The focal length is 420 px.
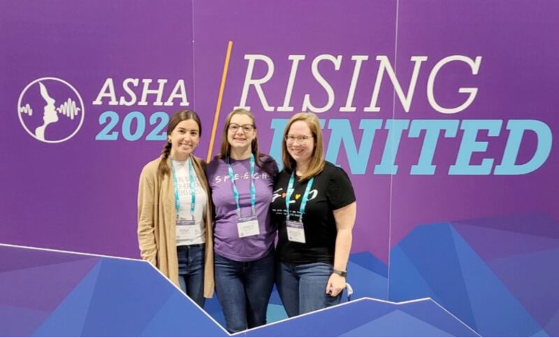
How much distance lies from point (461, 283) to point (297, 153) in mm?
1319

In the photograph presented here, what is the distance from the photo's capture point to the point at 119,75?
2301mm

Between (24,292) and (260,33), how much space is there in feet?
5.53

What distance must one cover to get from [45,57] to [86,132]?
462 mm

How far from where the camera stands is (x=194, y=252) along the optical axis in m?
1.89

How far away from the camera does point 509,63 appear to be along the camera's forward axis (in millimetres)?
2266

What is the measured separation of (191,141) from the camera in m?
1.83

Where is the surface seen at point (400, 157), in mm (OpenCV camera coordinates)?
(669, -66, 2309)

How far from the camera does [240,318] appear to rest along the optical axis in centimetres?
193

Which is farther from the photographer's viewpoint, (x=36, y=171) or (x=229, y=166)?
(x=36, y=171)

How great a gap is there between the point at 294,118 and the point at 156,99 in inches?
36.5

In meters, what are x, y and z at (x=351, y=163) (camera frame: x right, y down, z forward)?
(0.40, -0.03, 2.33)

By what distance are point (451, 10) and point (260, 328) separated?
1.89 meters

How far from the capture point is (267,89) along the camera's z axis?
2295 mm

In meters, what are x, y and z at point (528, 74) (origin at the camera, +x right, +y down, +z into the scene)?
(1.36, -0.52, 2.28)

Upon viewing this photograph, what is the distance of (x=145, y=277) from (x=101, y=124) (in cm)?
104

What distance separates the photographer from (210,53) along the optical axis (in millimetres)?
2270

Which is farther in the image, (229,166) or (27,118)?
(27,118)

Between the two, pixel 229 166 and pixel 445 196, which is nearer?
pixel 229 166

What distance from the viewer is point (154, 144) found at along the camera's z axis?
7.71 feet

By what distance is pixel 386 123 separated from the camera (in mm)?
2293
